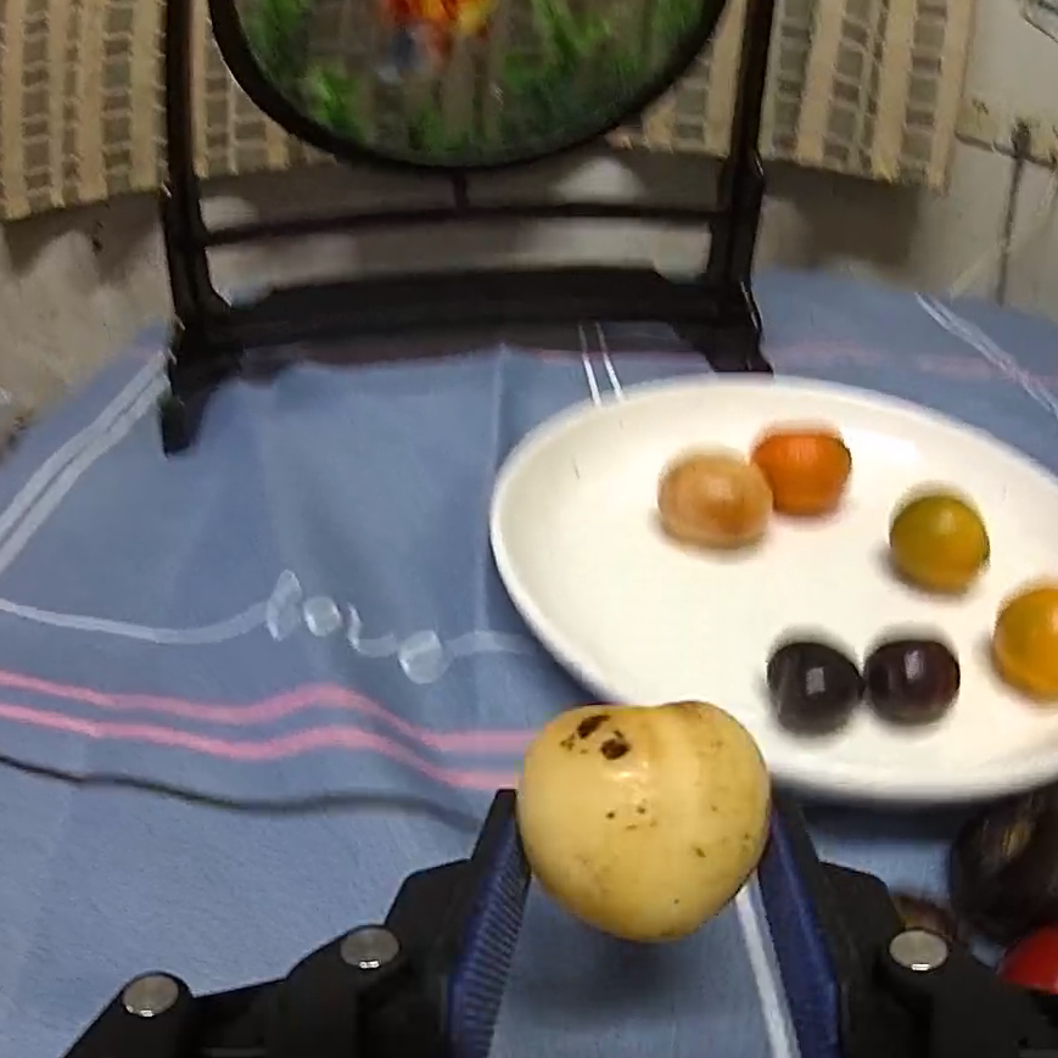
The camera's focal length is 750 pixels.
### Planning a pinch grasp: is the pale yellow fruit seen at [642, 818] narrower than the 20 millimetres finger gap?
no

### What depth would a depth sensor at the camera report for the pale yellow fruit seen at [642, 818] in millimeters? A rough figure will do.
97 millimetres

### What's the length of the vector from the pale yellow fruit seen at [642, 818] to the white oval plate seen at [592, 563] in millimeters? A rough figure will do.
191 millimetres

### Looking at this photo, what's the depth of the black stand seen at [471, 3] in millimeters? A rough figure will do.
304 millimetres

